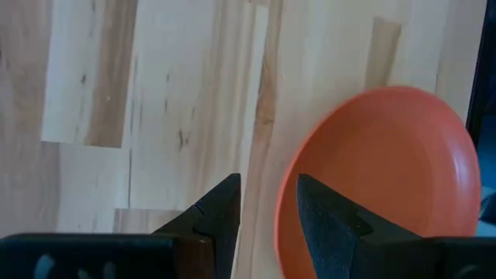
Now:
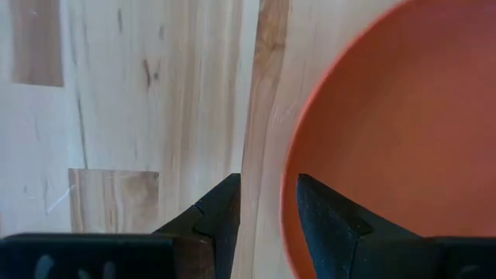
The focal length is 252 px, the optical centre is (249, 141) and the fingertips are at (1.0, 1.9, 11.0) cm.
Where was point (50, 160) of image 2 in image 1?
[102, 202]
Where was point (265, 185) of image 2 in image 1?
[260, 218]
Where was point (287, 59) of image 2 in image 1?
[275, 130]
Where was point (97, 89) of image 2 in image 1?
[144, 150]
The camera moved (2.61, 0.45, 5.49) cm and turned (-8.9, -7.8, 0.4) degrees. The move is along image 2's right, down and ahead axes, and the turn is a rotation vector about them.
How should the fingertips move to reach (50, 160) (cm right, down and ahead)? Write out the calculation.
In image 1: (102, 202)
Lens distortion: small
Corrected for the turn = (102, 202) rotated by (8.9, 7.8, -0.4) degrees = (148, 160)
Shift in x = 148 - 50 = 98 px
Pixels from centre = 148 - 249 = -101 px
Depth = (focal length * move right - pixels from centre * move ahead) / shift = (252 * 2.61 - (-101) * 5.49) / 98 = (657.72 - (-554.49)) / 98 = 1212.21 / 98 = 12.4 cm
Right of the camera ~ -10.0 cm
Down from the camera ~ 0.9 cm
From the fingertips = (right, down, depth) - fingertips = (-10.0, 0.9, 12.4) - (1.0, 1.9, 11.0) = (-11.0, -1.0, 1.4) cm
Between the fingers? no
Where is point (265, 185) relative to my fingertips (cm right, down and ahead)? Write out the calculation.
In image 1: (260, 218)
Lens distortion: small
Corrected for the turn = (260, 218) rotated by (8.9, 7.8, -0.4) degrees = (294, 177)
Shift in x = 294 - 265 = 29 px
Pixels from centre = 294 - 249 = 45 px
Depth = (focal length * move right - pixels from centre * move ahead) / shift = (252 * 2.61 - 45 * 5.49) / 29 = (657.72 - 247.05) / 29 = 410.67 / 29 = 14.2 cm
Right of the camera = (x - centre x) * depth / focal length = (265 - 249) * 14.2 / 252 = 0.9 cm
Down from the camera = (y - centre y) * depth / focal length = (185 - 141) * 14.2 / 252 = 2.5 cm
From the fingertips = (right, down, depth) - fingertips = (0.9, 2.5, 14.2) - (1.0, 1.9, 11.0) = (-0.1, 0.6, 3.2) cm
Between the fingers? no
